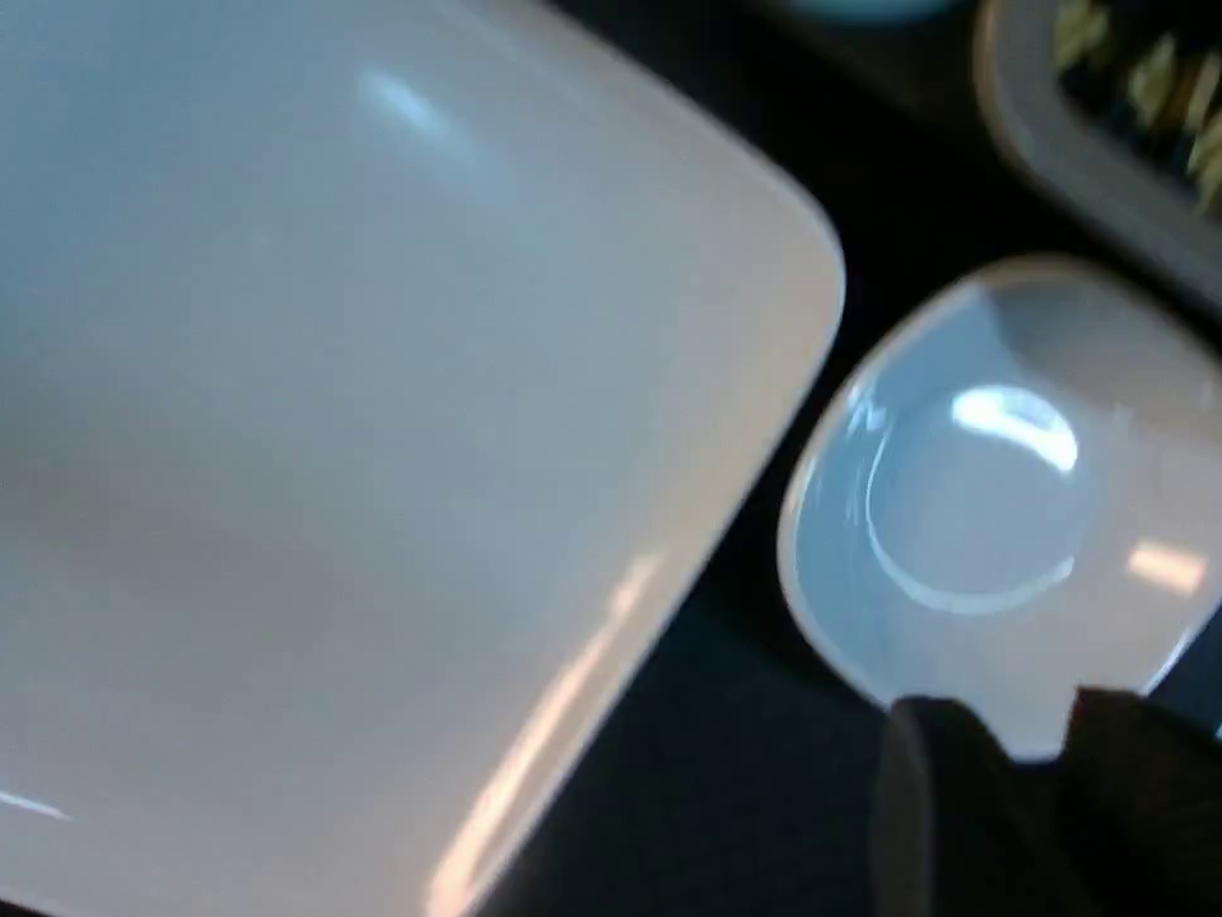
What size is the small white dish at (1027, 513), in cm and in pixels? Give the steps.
Real size ≈ 12.1 cm
Edge pixels: (870, 697), (1170, 320)
Size in the image = √((1170 − 870)² + (697 − 320)²) = 482 px
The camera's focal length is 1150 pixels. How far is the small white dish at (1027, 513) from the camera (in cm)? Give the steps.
Distance = focal length × real size / size in the image = 1150 × 12.1 / 482 = 28.9 cm
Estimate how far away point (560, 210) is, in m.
0.270
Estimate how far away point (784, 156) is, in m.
0.279
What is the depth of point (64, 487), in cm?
25.5
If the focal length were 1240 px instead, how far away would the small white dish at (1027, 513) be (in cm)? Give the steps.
Distance = focal length × real size / size in the image = 1240 × 12.1 / 482 = 31.1 cm
